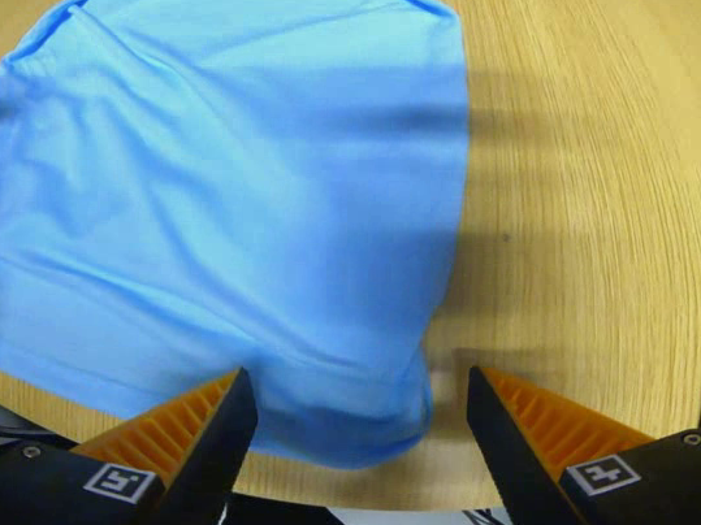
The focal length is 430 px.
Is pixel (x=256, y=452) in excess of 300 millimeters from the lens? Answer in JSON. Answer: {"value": false}
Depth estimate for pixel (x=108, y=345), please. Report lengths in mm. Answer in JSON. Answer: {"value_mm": 163}
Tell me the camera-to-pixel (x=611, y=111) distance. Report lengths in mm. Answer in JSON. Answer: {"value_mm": 181}
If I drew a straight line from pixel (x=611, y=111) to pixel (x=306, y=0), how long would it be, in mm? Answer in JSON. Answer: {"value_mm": 202}
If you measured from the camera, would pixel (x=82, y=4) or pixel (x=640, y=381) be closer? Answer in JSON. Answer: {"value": "pixel (x=640, y=381)"}
